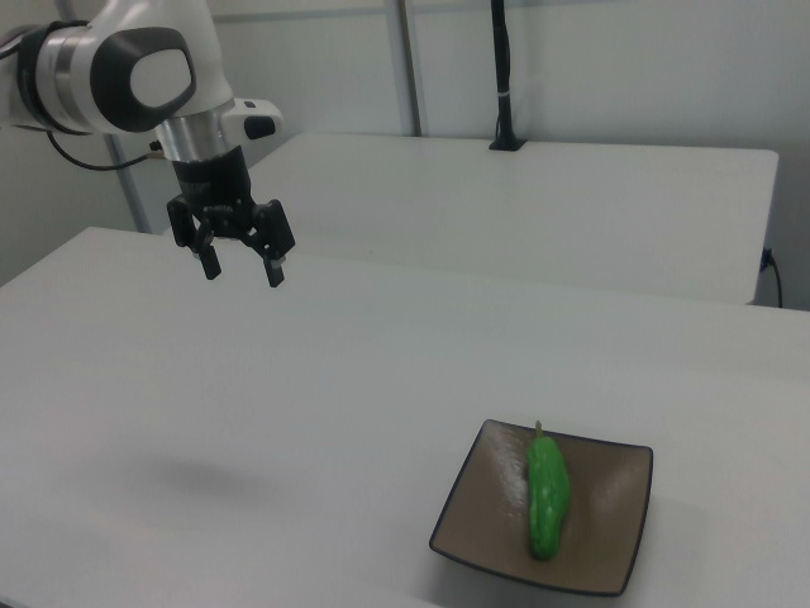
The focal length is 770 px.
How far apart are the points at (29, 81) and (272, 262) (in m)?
0.303
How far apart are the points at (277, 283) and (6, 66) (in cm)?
34.8
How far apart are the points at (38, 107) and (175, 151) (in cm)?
13.3
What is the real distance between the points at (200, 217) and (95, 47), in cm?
24.9
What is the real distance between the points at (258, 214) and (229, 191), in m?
0.039
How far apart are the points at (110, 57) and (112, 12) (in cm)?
6.0
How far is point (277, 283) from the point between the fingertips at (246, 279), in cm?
4.9
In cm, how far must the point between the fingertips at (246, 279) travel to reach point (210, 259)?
5.0
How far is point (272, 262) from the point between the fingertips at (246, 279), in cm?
6.2
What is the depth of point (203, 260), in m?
0.917
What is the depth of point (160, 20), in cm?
70.9
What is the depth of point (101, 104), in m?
0.672
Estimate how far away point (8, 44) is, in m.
0.716
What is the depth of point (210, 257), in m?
0.926
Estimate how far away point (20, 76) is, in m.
0.702
